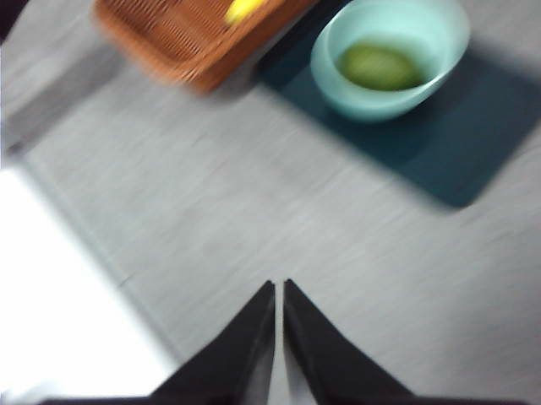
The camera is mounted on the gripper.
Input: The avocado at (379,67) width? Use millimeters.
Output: I'd put it at 40 mm.
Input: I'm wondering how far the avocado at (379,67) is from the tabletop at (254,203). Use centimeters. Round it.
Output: roughly 17 cm
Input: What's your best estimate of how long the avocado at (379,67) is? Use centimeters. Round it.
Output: 8 cm end to end.
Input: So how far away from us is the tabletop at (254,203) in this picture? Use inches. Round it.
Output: It's about 15 in away.
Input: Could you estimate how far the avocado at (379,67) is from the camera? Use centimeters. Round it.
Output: The depth is 34 cm.
